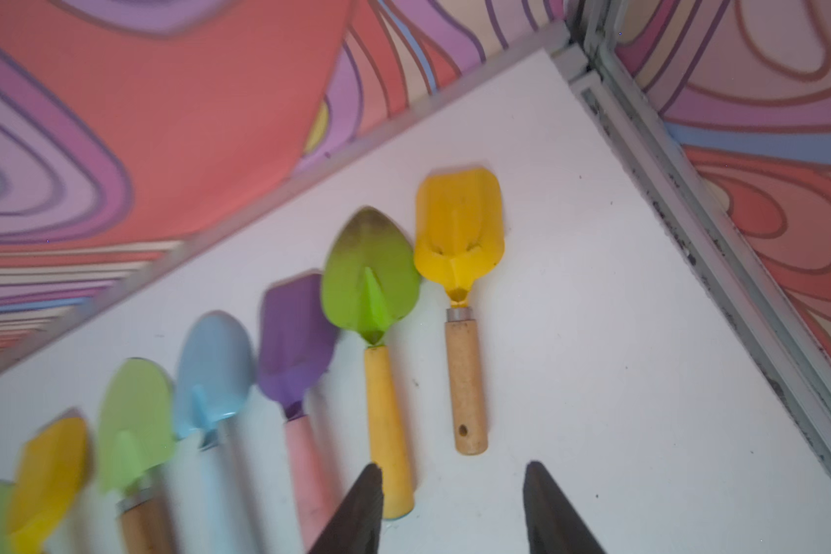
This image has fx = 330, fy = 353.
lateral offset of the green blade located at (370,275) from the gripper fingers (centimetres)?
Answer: 6.0 left
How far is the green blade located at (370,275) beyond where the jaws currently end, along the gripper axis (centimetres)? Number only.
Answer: 15.7
